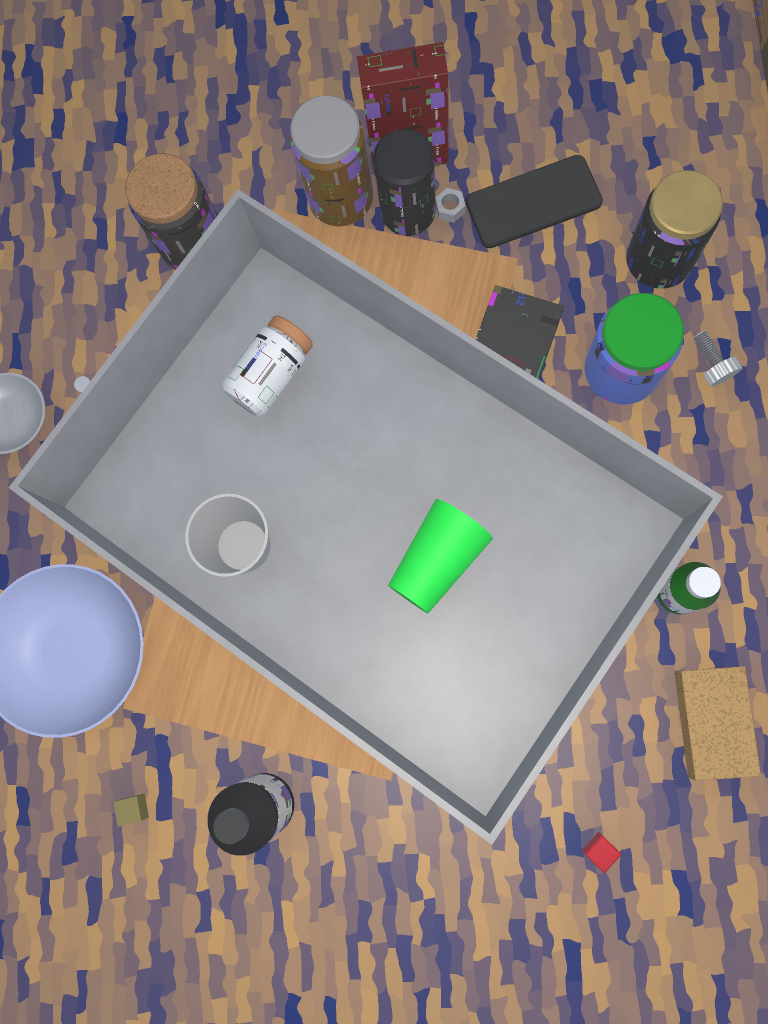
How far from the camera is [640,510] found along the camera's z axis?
1.02 m

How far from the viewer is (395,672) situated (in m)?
1.00

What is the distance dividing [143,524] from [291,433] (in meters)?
0.20

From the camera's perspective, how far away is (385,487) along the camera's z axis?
1.04 m

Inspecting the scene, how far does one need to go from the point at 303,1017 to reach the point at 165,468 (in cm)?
60.8

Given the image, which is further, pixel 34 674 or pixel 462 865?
pixel 34 674

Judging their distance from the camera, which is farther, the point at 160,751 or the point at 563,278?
the point at 563,278

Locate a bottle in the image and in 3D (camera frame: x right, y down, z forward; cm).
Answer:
(690, 588), at (30.0, 7.5, 90.1)

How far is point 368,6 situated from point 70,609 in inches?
32.64

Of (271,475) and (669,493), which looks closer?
(669,493)

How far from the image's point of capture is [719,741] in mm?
939

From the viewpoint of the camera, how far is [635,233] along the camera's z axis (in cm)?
101.6

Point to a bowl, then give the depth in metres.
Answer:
(66, 650), 1.034 metres

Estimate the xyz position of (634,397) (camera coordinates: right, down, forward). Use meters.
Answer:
(0.276, -0.126, 1.014)

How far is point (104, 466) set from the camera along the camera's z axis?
1071 millimetres

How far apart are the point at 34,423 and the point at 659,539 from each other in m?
0.73

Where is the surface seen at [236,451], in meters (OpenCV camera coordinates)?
(-0.171, -0.070, 1.063)

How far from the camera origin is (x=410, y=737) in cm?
99.0

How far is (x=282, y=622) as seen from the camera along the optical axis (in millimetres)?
1023
